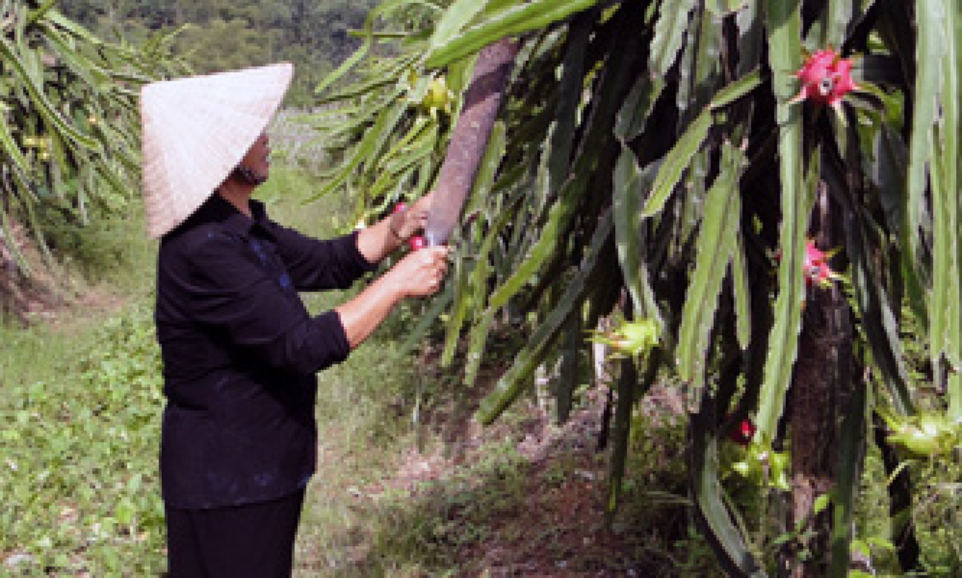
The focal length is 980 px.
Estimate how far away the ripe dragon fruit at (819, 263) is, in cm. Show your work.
Edge pixels: (813, 240), (813, 284)
Actual span ~ 4.9 cm
Apparent span = 284 - 240 = 44 px
Depth = focal length * actual span / apparent span = 980 * 4.9 / 44 = 109.1 cm
